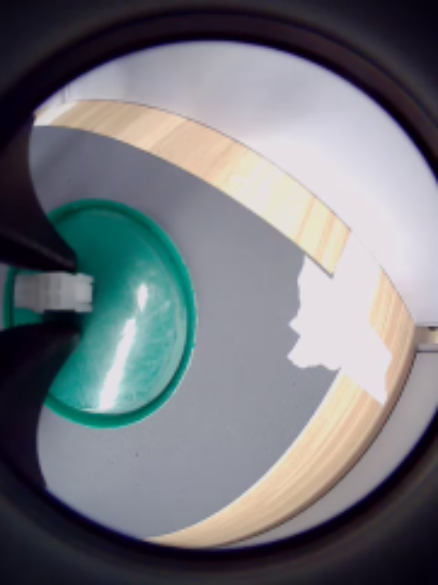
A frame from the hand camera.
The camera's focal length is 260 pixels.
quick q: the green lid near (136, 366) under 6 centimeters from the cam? No.
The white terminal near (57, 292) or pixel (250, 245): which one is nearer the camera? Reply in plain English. Looks like the white terminal near (57, 292).
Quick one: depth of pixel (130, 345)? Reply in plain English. It's roughly 8.4 centimeters from the lens.
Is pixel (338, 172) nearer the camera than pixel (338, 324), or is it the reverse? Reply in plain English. That's pixel (338, 172).
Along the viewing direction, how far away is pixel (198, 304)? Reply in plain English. Roughly 9.4 centimeters from the viewpoint.
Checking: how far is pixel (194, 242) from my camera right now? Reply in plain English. About 9.5 centimeters.
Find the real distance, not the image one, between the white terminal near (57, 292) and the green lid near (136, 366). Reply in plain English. About 3.9 centimeters apart.
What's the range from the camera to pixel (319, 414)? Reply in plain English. 10.4 centimeters, roughly.
